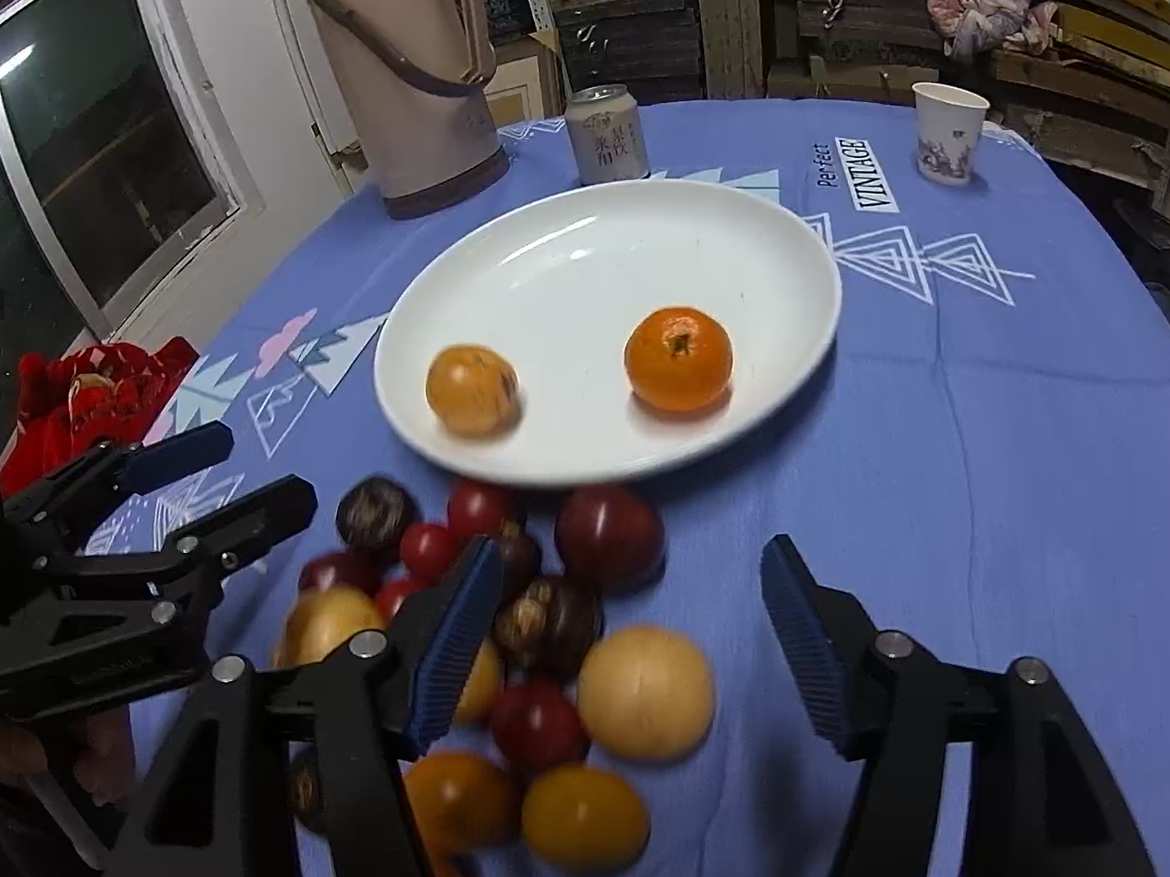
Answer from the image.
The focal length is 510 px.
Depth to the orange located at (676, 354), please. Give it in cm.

21.1 cm

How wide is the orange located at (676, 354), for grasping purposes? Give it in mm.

47 mm

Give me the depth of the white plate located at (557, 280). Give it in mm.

326 mm

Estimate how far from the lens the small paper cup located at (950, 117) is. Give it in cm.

30.2 cm

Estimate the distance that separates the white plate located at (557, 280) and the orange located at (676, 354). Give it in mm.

149 mm

